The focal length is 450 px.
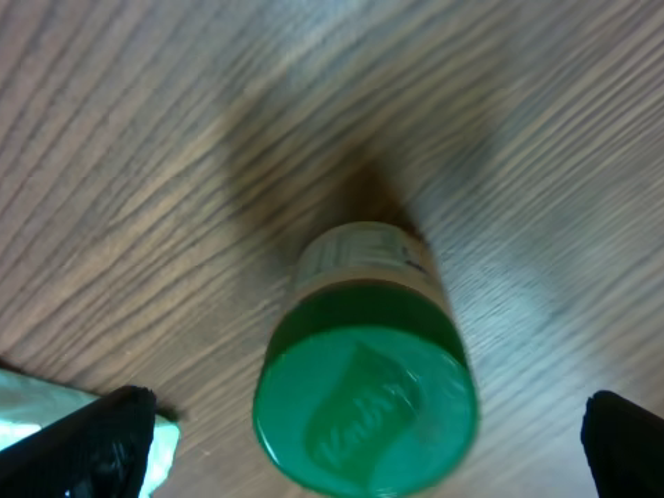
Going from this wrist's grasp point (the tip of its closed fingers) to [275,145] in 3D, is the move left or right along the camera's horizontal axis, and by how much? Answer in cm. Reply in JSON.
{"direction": "left", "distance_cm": 3.0}

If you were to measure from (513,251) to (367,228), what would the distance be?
67 millimetres

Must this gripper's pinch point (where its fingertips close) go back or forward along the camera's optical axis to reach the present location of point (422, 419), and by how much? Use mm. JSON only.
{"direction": "forward", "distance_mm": 28}

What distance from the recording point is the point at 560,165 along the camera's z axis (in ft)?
0.576

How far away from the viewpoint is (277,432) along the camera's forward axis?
12.6 cm

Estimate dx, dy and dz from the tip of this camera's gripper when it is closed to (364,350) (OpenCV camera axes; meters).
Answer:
(0.000, -0.008, 0.022)

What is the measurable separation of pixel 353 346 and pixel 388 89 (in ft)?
0.338

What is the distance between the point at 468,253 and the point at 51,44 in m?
0.182

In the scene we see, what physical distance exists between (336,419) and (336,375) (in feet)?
0.047

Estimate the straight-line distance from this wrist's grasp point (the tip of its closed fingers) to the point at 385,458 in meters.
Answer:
0.042

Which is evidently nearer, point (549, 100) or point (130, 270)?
point (549, 100)

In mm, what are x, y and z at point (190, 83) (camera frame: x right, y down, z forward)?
(-54, -63, 176)

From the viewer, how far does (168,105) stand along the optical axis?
0.179 meters

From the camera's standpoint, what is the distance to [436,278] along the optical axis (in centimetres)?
16.2

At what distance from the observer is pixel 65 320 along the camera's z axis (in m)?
0.222

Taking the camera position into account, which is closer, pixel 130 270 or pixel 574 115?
pixel 574 115

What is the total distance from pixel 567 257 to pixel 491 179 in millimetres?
52

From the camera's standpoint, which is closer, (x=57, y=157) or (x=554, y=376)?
(x=57, y=157)

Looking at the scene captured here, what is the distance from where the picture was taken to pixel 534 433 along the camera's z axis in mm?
230

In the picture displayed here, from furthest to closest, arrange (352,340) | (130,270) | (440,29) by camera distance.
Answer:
(130,270) → (440,29) → (352,340)

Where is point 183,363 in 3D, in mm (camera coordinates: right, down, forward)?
(-72, 56, 227)

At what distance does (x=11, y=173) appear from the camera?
0.195 meters

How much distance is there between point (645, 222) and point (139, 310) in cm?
23.1

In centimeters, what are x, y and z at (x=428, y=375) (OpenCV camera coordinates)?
(2.6, 3.4, 11.8)

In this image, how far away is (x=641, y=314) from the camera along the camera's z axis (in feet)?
0.653

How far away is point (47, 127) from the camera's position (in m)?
0.186

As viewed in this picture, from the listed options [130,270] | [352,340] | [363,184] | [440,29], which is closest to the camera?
[352,340]
